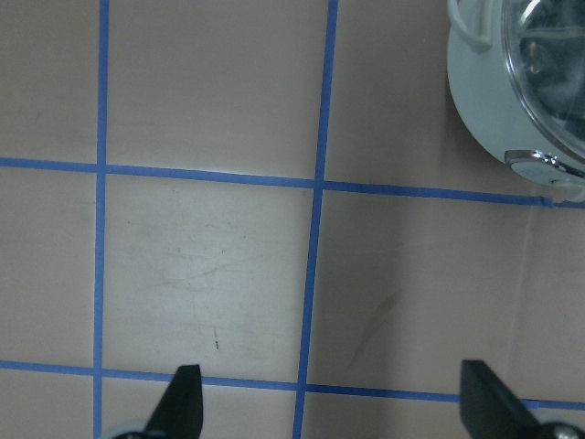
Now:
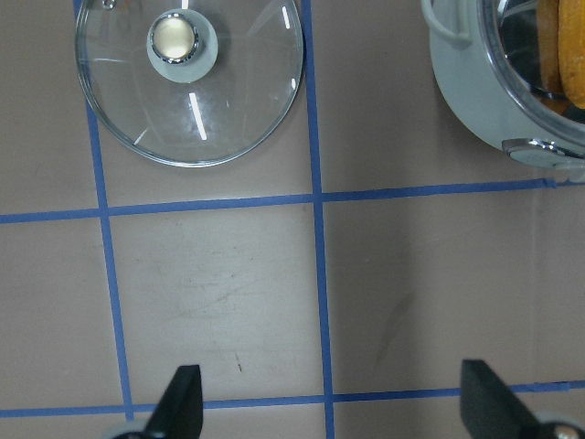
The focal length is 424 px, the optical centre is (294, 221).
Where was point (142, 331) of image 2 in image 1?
[122, 295]
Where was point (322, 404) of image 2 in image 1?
[294, 392]
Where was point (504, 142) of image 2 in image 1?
[507, 152]
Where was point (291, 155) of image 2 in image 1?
[298, 139]
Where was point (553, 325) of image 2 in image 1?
[531, 342]
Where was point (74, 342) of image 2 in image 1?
[51, 297]
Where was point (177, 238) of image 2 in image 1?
[172, 205]
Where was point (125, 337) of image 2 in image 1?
[105, 299]
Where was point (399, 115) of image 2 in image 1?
[410, 114]
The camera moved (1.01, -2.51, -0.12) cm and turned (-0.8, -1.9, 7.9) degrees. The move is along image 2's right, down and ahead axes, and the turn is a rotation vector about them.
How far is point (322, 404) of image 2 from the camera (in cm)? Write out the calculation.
In image 1: (294, 392)
Lens distortion: small
Corrected for the turn = (294, 392) rotated by (0.8, 1.9, -7.9) degrees = (331, 383)
Disparity in y = 383 - 404 = -21 px
Pixels from centre = 383 - 221 = 162 px
Depth = (focal length × move down - pixels from centre × move ahead) / disparity = (424 × (-2.51) - 162 × (-0.12)) / (-21) = (-1064.24 - (-19.44)) / (-21) = -1044.8 / (-21) = 49.8 cm
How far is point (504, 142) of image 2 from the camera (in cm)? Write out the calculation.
In image 1: (507, 152)
Lens distortion: small
Corrected for the turn = (507, 152) rotated by (0.8, 1.9, -7.9) degrees = (513, 114)
Disparity in y = 114 - 142 = -28 px
Pixels from centre = 114 - 221 = -107 px
Depth = (focal length × move down - pixels from centre × move ahead) / disparity = (424 × (-2.51) - (-107) × (-0.12)) / (-28) = (-1064.24 - 12.84) / (-28) = -1077.08 / (-28) = 38.5 cm
